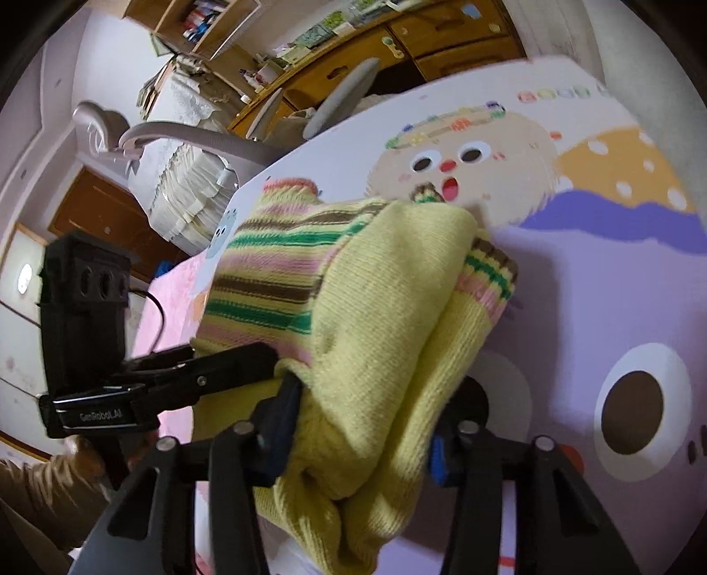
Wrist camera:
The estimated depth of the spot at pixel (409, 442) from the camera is 8.1 centimetres.
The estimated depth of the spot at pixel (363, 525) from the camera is 7.8 centimetres.
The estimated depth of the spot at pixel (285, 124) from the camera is 59.3 centimetres.
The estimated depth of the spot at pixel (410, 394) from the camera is 8.9 centimetres.
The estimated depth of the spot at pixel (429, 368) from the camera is 9.0 centimetres.
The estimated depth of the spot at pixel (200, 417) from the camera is 11.9 centimetres.
